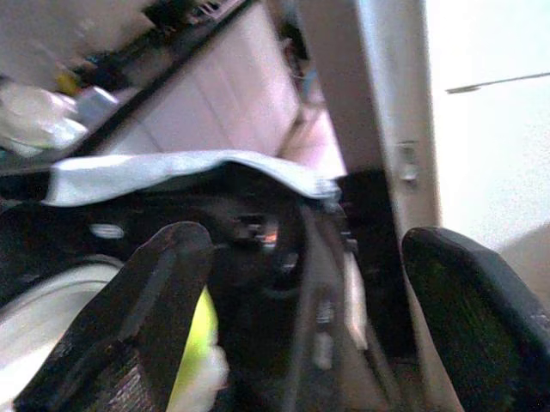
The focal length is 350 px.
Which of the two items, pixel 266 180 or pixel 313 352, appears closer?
pixel 313 352

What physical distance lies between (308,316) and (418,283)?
13.1 centimetres

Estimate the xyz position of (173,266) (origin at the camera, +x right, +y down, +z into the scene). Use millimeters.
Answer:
(-23, 13, 76)

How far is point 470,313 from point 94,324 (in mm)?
72

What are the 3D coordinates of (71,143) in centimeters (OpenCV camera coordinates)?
(-39.0, -11.9, 65.9)

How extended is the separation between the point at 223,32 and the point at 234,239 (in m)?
0.876

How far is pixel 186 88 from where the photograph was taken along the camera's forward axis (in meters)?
0.847

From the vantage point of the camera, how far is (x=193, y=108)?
0.863m

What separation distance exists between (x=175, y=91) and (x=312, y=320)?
2.452 ft

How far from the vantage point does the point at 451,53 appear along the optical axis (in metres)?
0.235

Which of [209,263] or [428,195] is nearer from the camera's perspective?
[209,263]

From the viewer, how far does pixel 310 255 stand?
24.0cm

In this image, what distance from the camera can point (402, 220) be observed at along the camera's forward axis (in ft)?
1.255

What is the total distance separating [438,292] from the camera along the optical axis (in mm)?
83

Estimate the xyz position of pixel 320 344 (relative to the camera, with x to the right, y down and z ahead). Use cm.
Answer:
(2.6, 8.2, 20.4)

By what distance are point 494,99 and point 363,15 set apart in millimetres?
117

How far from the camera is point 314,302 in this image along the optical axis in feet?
0.731

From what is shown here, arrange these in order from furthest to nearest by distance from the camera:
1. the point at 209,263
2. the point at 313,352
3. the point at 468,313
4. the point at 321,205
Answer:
the point at 321,205 → the point at 313,352 → the point at 209,263 → the point at 468,313

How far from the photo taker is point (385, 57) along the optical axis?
0.254 m

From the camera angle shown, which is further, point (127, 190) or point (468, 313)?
point (127, 190)

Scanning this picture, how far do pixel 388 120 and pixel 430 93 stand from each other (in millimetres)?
47

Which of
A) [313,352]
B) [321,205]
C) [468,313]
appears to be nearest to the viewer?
[468,313]

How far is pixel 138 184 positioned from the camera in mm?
286
